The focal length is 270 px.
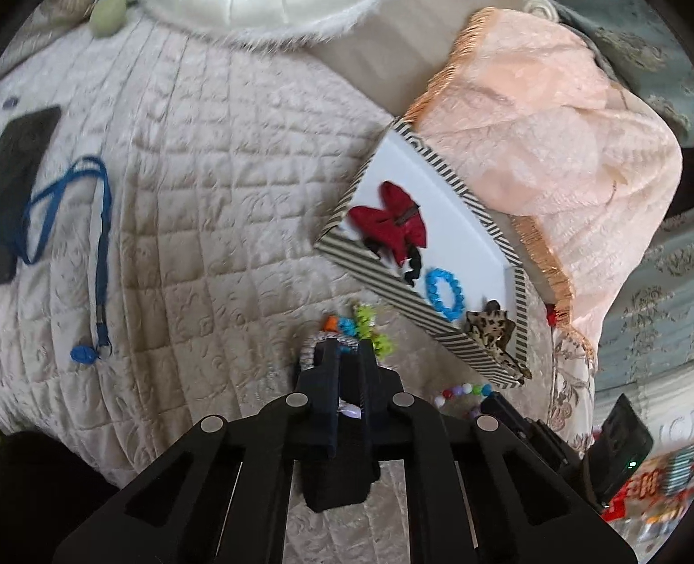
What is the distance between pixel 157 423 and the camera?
0.11 metres

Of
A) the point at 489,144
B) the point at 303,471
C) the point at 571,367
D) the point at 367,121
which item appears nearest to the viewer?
the point at 303,471

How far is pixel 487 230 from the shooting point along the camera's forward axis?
393 millimetres

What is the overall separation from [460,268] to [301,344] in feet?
0.79

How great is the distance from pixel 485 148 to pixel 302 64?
0.32 m

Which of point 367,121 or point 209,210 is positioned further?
point 367,121

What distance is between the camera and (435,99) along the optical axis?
1.150 feet

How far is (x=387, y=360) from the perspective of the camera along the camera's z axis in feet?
0.73

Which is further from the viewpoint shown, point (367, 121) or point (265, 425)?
point (367, 121)

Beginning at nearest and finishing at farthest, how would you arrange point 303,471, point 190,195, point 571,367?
point 303,471, point 190,195, point 571,367

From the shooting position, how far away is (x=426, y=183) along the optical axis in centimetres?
35.0

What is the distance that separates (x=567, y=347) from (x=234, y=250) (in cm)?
84.7

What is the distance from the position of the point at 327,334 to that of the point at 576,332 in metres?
0.81

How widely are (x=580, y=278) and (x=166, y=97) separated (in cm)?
79.6

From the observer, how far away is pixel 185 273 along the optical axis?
0.492 ft

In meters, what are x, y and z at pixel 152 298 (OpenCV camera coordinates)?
(-0.113, 0.009, 0.130)

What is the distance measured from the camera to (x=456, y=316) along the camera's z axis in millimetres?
286

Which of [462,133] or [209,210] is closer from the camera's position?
[209,210]

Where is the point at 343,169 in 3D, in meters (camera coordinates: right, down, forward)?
(-0.004, -0.117, 0.269)

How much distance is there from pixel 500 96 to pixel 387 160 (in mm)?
227

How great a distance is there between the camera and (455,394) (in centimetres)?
23.6

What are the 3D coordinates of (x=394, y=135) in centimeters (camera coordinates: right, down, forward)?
(6.3, -19.4, 32.4)

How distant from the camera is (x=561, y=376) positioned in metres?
0.55
